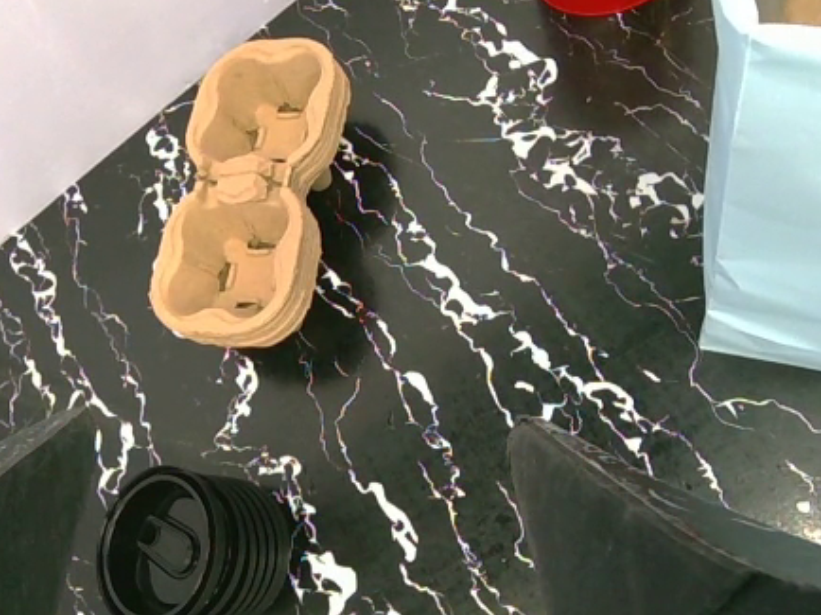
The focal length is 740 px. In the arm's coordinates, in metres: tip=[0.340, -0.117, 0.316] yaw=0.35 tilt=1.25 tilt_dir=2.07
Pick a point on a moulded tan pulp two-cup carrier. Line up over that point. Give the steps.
Moulded tan pulp two-cup carrier: at (237, 263)
Spot straight below the gripper: (530, 546)
Gap right in the image ≈ -0.177 m
Gap up in the image ≈ 0.192 m
Image right, in the arm's axes = (cos(yaw), sin(yaw)) = (cos(0.35), sin(0.35)) = (0.939, 0.343)
Image up, in the arm's axes = (-sin(yaw), cos(yaw)) = (-0.343, 0.939)
Move = gap right × image right + gap up × image up = -0.177 × (0.939, 0.343) + 0.192 × (-0.343, 0.939) = (-0.232, 0.120) m
New position = tip + move = (0.340, -0.117) + (-0.232, 0.120) = (0.108, 0.003) m
Length of the move = √((-0.232)² + 0.120²) = 0.261 m
Lined up to begin with (within 0.02 m)? 0.261 ≥ 0.02, so no
